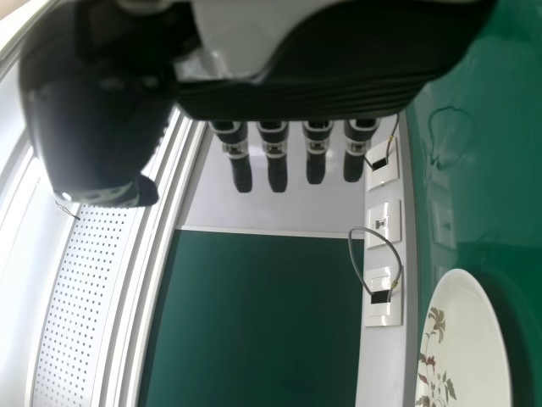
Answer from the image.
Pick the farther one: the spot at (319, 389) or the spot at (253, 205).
spot at (253, 205)
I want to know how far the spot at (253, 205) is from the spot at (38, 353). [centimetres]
60.9
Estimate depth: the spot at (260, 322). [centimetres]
54.4
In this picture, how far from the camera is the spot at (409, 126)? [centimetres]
58.2
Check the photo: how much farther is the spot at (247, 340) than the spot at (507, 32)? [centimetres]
34.0
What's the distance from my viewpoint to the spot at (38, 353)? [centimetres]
51.6
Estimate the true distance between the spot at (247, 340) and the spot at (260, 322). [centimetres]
4.0
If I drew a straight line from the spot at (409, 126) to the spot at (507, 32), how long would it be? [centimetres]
39.5
